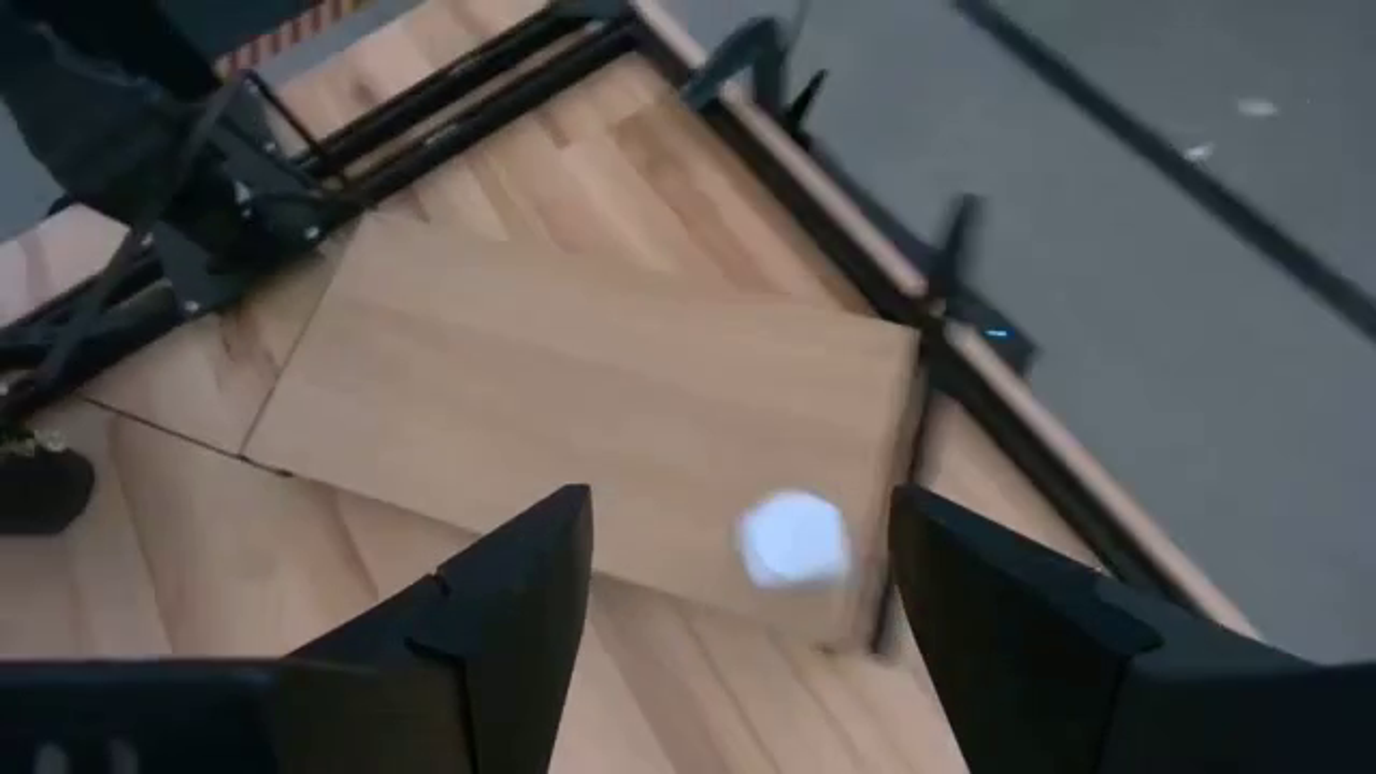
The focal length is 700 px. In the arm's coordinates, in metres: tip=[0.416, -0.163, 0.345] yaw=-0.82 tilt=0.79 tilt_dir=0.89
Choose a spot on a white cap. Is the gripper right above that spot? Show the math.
White cap: at (796, 547)
Going straight down, the gripper lands at: (780, 653)
Error right in the image ≈ 0.011 m
Error up in the image ≈ 0.040 m
Image right, in the arm's axes = (cos(yaw), sin(yaw)) = (cos(-0.82), sin(-0.82)) = (0.682, -0.731)
Image up, in the arm's axes = (-sin(yaw), cos(yaw)) = (0.731, 0.682)
Move = error right · image right + error up · image up = 0.011 · (0.682, -0.731) + 0.040 · (0.731, 0.682) = (0.037, 0.019) m
Goal = tip + move = (0.416, -0.163) + (0.037, 0.019) = (0.453, -0.144) m
Distance to move = √(0.037² + 0.019²) = 0.042 m
Lined up (within 0.02 m)? 0.042 ≥ 0.02, so no
